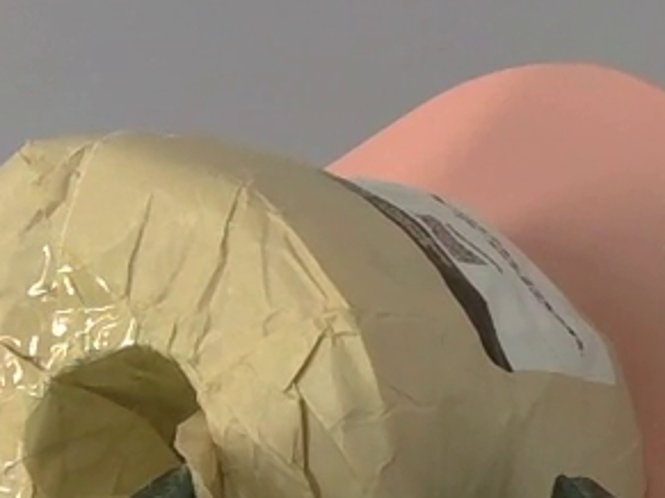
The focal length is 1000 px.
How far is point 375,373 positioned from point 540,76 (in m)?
0.177

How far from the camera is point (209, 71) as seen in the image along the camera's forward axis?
51.0 centimetres

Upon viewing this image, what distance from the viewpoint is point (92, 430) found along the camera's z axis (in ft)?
0.522

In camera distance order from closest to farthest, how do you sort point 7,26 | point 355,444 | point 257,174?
point 355,444, point 257,174, point 7,26

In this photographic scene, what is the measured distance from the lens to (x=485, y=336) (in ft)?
0.488

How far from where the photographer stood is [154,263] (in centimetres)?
14.8

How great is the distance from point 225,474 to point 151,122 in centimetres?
40.6

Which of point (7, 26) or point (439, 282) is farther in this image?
point (7, 26)

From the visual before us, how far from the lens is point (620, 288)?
0.239 metres

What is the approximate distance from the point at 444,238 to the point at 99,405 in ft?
0.203

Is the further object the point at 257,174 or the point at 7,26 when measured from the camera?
the point at 7,26

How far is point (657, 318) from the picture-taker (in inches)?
8.98

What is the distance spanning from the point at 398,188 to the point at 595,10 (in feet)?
1.321

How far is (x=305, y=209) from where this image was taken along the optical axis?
0.469 feet

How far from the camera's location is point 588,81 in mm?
270

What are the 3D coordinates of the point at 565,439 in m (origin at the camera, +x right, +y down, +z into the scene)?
(0.039, 0.032, 0.163)

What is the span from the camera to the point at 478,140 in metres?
0.292

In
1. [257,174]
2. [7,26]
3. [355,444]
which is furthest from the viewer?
[7,26]

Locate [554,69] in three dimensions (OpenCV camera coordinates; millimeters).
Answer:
(62, -49, 280)

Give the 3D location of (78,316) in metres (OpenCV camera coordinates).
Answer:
(-0.039, 0.011, 0.154)

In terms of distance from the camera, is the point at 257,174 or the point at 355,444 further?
the point at 257,174

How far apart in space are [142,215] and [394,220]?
1.50 inches

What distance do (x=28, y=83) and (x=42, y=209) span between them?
0.346 metres
